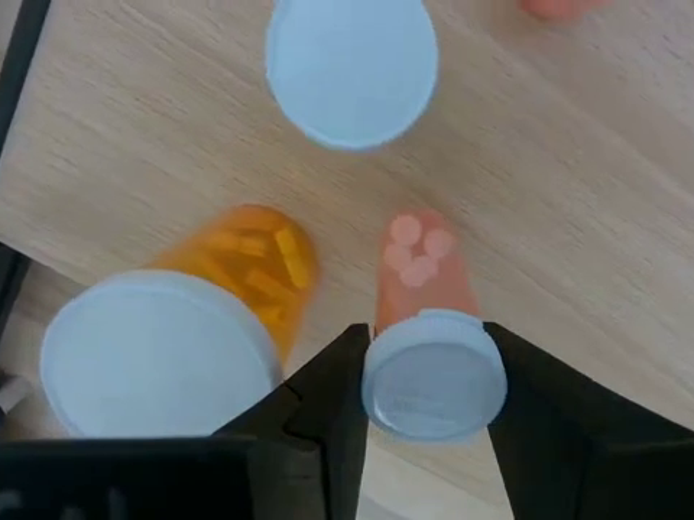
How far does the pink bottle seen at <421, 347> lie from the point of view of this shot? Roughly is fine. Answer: ~80 millimetres.
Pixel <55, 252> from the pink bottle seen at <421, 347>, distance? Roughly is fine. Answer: ~133 millimetres.
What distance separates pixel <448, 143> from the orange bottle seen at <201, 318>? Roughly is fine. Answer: ~84 millimetres.
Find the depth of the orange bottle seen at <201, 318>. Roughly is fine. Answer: ~86 millimetres.
